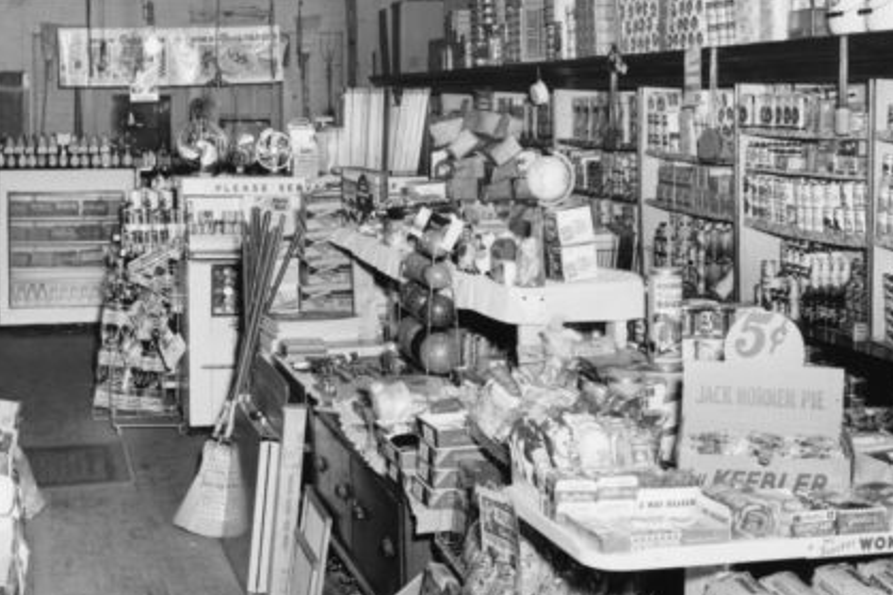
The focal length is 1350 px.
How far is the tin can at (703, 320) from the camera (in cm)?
496.1
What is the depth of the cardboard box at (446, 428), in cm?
465.6
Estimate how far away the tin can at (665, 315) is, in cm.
501.2
